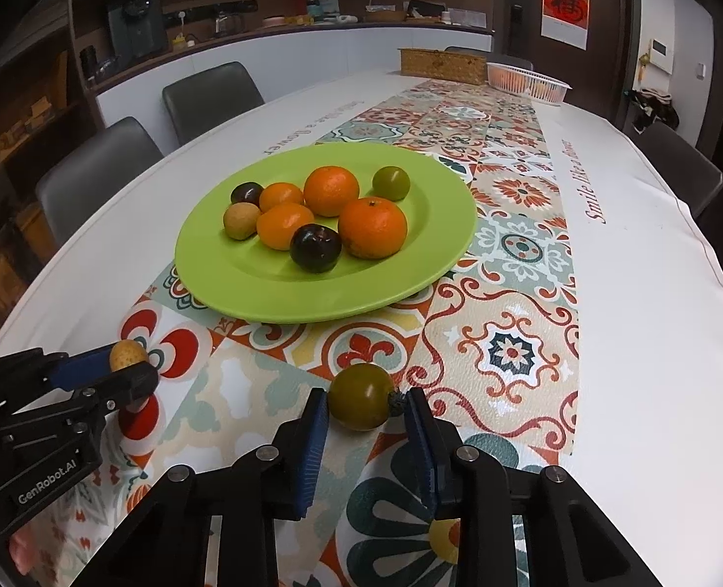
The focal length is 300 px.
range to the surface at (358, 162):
26 cm
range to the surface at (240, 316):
14 cm
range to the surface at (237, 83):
86 cm
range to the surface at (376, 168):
25 cm
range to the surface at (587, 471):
9 cm
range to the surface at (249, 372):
14 cm
